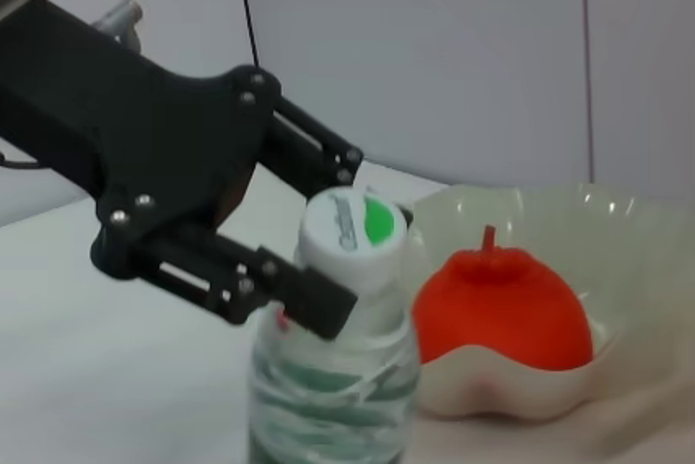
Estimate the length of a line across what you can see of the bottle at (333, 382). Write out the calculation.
Real size ≈ 5.8 cm
Opposite edges: (250, 368), (413, 397)
Apparent size = √((413 − 250)² + (397 − 368)²) = 166 px
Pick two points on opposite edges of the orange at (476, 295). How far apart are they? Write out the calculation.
Real size ≈ 7.6 cm
Opposite edges: (419, 293), (580, 301)
Apparent size = √((580 − 419)² + (301 − 293)²) = 161 px
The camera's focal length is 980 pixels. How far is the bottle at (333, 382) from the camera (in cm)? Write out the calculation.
Distance from the camera = focal length × real size ÷ apparent size = 980 × 5.8 ÷ 166 = 34.2 cm
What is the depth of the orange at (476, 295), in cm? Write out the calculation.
Distance from the camera = focal length × real size ÷ apparent size = 980 × 7.6 ÷ 161 = 46.3 cm
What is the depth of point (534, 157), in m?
0.711
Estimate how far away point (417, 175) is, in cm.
83.1
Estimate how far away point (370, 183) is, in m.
0.827
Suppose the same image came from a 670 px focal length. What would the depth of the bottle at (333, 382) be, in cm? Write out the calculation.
Distance from the camera = focal length × real size ÷ apparent size = 670 × 5.8 ÷ 166 = 23.4 cm
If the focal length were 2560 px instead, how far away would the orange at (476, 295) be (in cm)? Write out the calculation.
Distance from the camera = focal length × real size ÷ apparent size = 2560 × 7.6 ÷ 161 = 120.8 cm
